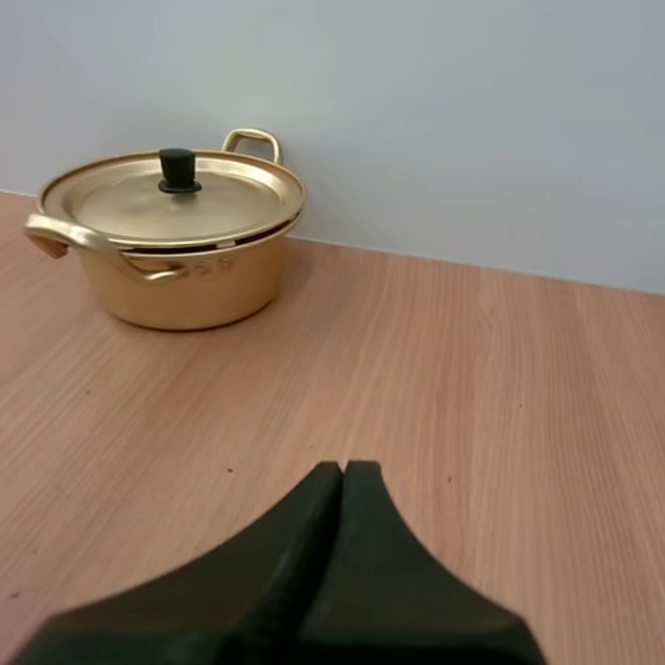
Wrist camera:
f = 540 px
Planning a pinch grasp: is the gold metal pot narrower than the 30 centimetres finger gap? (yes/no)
yes
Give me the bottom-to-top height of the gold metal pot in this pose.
9.2 centimetres
